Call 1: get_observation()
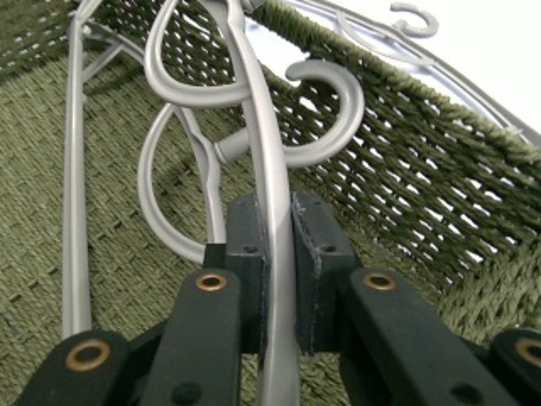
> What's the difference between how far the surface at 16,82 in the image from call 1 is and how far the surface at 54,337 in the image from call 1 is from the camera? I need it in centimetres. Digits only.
9.7
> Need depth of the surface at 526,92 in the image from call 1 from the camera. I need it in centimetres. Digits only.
39.4
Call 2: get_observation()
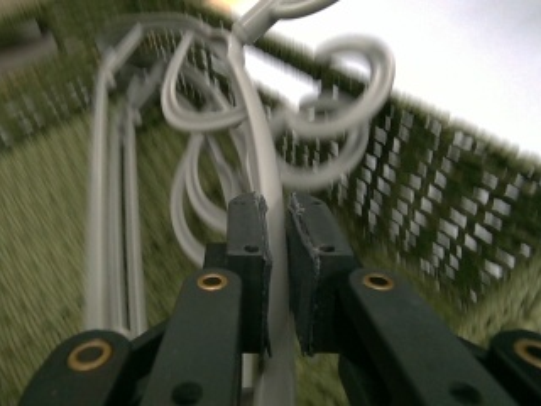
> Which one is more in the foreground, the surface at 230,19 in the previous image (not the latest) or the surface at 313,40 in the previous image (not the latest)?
surface at 230,19 in the previous image (not the latest)
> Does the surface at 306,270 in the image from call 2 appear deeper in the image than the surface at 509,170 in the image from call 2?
no
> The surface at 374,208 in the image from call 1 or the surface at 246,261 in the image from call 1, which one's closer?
surface at 246,261 in the image from call 1
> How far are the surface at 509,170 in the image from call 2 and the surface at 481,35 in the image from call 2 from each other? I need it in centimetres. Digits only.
39.6
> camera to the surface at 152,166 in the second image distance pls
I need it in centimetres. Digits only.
31.4
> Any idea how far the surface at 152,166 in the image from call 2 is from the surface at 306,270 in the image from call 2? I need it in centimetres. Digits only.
26.1
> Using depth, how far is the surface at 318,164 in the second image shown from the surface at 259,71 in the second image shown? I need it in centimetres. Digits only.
19.2
